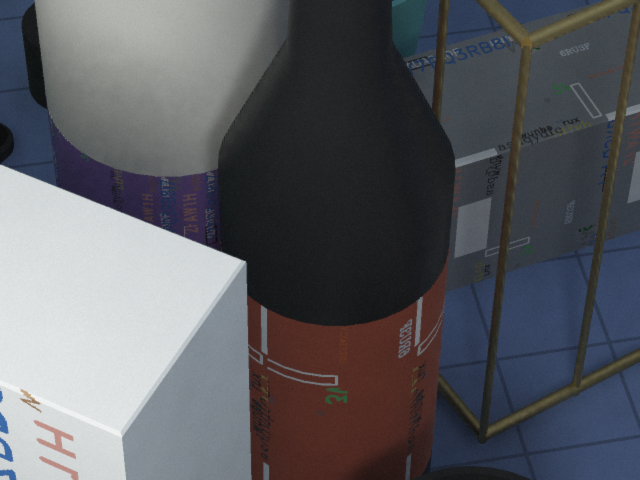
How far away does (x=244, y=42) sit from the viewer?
68.5 cm

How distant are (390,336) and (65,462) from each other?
0.655ft

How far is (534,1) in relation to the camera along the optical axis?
100.9 cm

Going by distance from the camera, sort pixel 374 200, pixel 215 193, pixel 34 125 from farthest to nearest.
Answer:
pixel 34 125, pixel 215 193, pixel 374 200

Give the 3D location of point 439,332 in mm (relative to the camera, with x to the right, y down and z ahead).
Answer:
(41, 32, 727)

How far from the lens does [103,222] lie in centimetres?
53.7

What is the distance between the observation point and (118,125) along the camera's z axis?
2.311 ft

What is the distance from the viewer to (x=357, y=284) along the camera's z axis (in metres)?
0.67

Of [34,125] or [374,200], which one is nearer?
[374,200]

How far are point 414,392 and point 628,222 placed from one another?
0.21m

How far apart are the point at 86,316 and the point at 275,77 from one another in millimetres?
152

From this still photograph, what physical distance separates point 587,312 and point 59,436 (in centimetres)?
34.9

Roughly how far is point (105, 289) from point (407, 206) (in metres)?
0.16

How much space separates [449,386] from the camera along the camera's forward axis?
0.85 m

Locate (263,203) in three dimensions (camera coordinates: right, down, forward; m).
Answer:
(-0.017, -0.011, 0.658)

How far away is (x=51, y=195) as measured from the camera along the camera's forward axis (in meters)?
0.54

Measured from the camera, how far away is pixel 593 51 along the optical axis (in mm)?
874

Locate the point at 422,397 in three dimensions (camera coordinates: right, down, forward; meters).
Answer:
(0.035, 0.054, 0.737)

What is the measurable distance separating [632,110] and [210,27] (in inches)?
9.47

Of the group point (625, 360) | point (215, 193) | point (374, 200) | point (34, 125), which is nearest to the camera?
point (374, 200)

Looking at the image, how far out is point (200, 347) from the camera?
522 millimetres

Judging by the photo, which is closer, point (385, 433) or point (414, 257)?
point (414, 257)
